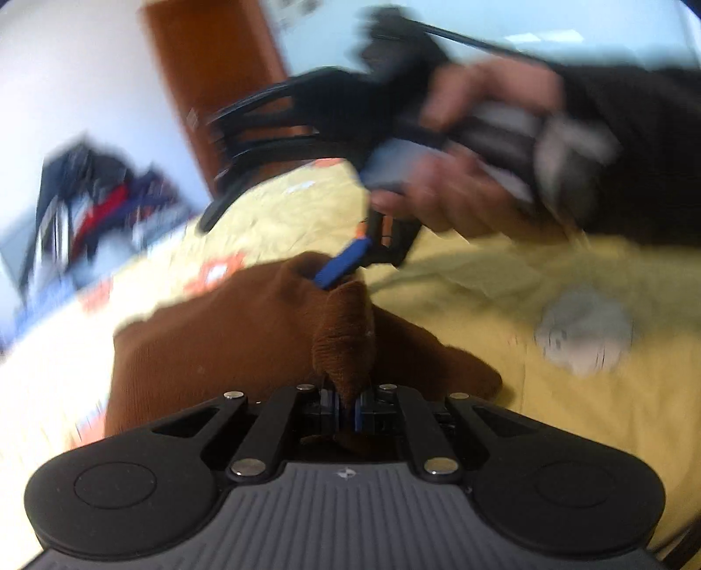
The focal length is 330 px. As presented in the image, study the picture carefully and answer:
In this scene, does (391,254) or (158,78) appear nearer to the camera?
(391,254)

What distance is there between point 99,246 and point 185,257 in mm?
1557

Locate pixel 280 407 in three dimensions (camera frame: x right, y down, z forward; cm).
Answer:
(-1.9, 3.3, 8.9)

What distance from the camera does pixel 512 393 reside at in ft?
0.457

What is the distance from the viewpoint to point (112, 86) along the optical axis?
1470 millimetres

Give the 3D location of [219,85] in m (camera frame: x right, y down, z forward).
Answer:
(-0.938, -1.514, 1.921)

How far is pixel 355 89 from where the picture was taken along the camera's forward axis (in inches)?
5.42

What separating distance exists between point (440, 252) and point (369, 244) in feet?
0.236

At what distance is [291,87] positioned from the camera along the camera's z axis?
13.1 cm

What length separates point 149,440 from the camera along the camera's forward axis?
2.43 inches

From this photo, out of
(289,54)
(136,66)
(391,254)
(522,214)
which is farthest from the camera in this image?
(136,66)

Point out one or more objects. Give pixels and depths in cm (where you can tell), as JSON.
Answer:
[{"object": "brown knit garment", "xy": [218, 342]}, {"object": "yellow bedspread", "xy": [591, 430], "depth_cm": 10.7}, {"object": "wooden door", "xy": [218, 79], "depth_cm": 189.8}]

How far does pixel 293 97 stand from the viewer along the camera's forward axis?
0.135 metres

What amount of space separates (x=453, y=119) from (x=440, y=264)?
0.133 m

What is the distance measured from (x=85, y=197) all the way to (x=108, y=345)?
1661 mm

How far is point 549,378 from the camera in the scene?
0.137 metres

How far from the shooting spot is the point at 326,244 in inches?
12.94

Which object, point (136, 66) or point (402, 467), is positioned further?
point (136, 66)
